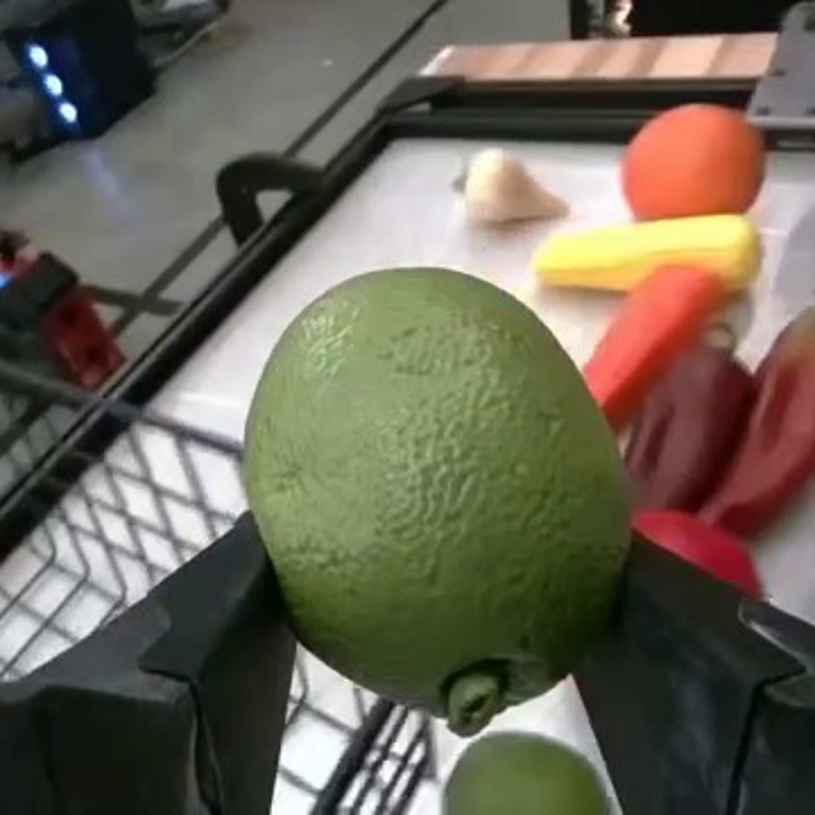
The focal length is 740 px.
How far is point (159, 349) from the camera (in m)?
0.47
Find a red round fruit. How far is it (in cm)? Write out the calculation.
Location: (693, 170)
Edges: (693, 105), (693, 216)
Span in pixels = 216 - 105 = 111 px
True span ≈ 6.2 cm
Depth = focal length * true span / span in pixels = 740 * 6.2 / 111 = 41.3 cm
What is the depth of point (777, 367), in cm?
31.1
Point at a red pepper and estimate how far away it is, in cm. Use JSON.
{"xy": [809, 374], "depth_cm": 30.3}
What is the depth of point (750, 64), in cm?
56.1
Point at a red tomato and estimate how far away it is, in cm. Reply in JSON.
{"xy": [707, 542], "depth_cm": 23.4}
